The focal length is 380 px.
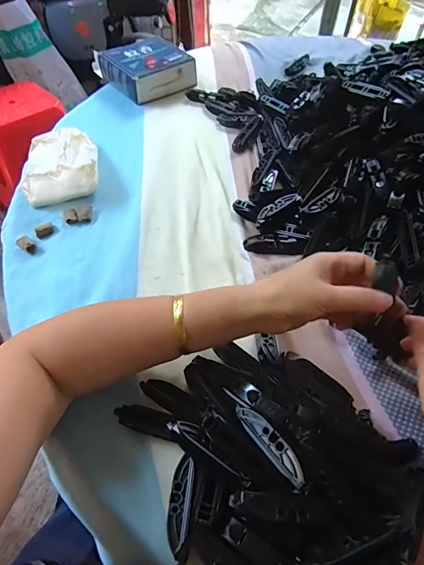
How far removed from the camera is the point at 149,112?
2.321 feet

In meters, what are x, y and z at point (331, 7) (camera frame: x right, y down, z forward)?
(0.698, -1.609, 2.213)

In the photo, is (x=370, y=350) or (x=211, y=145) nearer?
(x=370, y=350)

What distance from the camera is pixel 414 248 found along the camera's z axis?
1.397ft

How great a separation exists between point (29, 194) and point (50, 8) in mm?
2194

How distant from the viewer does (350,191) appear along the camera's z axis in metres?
0.49

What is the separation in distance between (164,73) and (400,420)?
68.9 cm

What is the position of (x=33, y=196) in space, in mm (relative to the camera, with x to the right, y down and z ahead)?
(-251, -121, 526)

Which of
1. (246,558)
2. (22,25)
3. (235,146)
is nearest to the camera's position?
(246,558)

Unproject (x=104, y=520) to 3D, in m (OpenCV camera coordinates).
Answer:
(-0.096, 0.212, 0.333)

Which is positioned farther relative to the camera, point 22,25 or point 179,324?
point 22,25

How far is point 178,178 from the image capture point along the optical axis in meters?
0.57

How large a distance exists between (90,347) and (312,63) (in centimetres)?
81.9

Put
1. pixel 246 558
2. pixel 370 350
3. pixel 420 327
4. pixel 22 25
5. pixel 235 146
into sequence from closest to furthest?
pixel 246 558 < pixel 420 327 < pixel 370 350 < pixel 235 146 < pixel 22 25

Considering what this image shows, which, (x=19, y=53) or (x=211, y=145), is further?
(x=19, y=53)

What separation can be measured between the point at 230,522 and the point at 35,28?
2.32 m

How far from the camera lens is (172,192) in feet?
1.82

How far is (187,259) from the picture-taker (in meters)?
0.48

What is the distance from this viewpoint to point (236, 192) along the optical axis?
21.88 inches

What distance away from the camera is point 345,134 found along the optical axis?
1.759 ft

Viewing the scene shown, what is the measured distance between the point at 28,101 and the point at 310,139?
4.378 ft

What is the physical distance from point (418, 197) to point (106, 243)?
0.39m

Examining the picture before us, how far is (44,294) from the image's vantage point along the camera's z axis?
0.43 m
